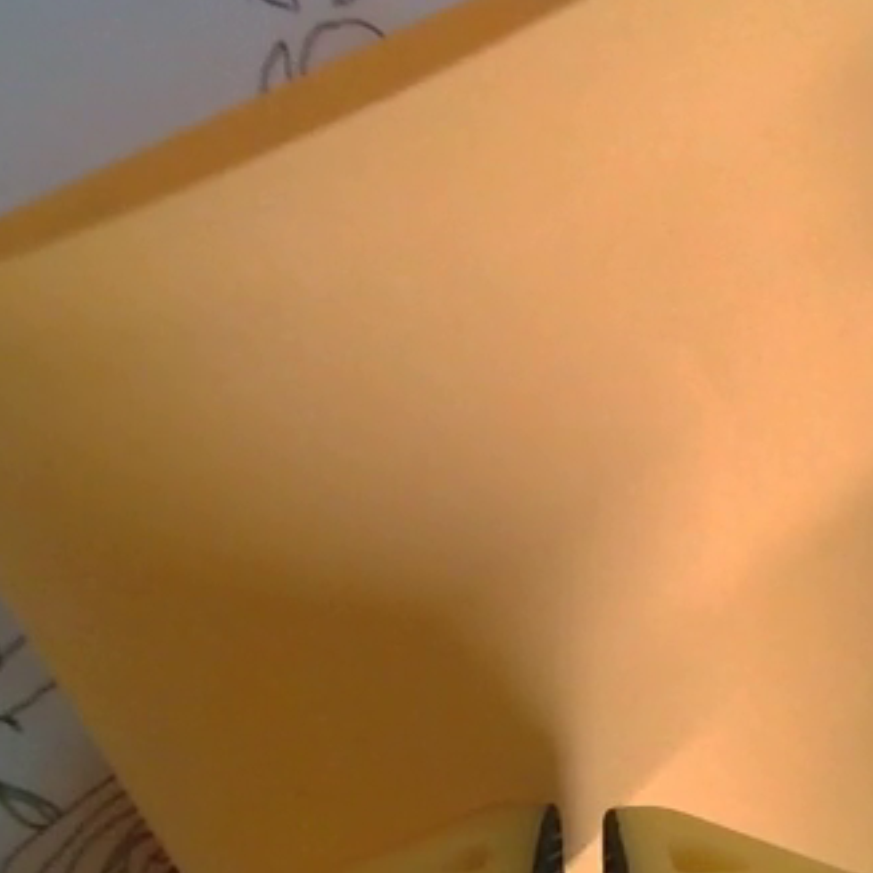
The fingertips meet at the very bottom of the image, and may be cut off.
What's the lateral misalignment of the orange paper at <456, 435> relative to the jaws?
Left: 0.4 inches.
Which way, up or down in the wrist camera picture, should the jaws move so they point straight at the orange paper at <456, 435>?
Up.
